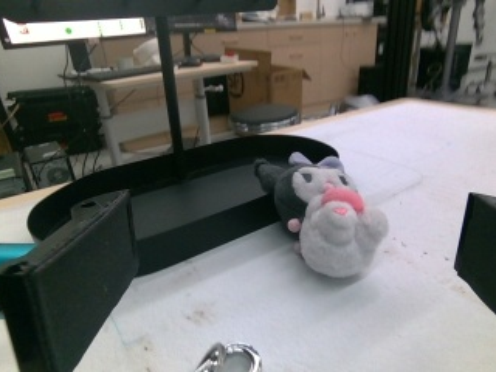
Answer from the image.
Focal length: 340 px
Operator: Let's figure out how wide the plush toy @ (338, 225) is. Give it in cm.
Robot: about 5.4 cm
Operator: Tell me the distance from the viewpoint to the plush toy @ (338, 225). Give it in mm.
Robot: about 197 mm
